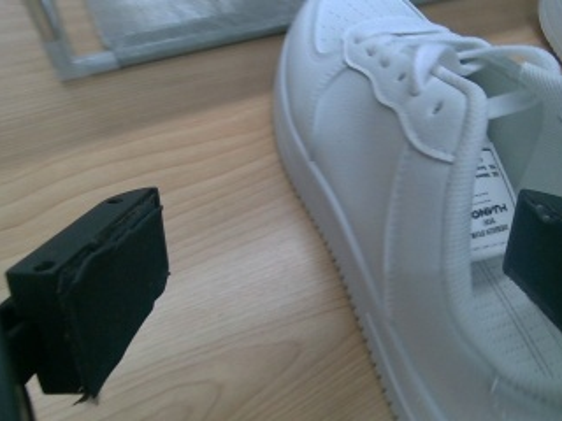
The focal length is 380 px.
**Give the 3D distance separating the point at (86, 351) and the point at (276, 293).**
0.120 m

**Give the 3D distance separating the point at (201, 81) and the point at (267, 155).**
0.073 m

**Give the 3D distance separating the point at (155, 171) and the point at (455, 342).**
0.170 m

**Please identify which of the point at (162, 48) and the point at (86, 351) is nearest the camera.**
the point at (86, 351)

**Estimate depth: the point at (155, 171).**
0.214 m

